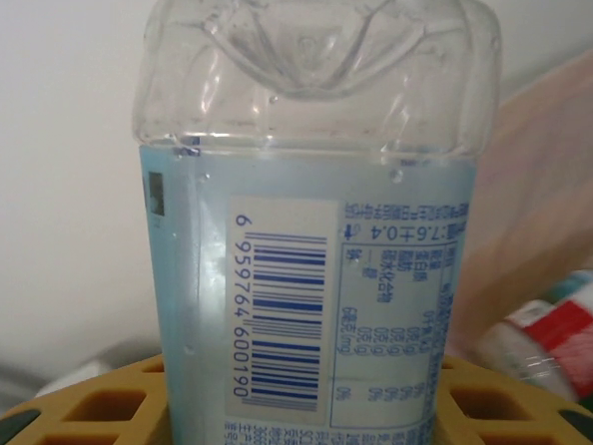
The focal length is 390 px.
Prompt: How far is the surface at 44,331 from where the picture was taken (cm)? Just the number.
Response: 75.9

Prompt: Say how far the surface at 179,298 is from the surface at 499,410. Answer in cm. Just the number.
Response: 6.1

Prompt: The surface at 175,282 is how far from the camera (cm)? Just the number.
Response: 6.0

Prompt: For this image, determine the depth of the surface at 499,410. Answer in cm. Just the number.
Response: 7.1

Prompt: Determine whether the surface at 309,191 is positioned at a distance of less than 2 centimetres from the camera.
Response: No

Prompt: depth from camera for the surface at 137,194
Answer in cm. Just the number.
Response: 54.1

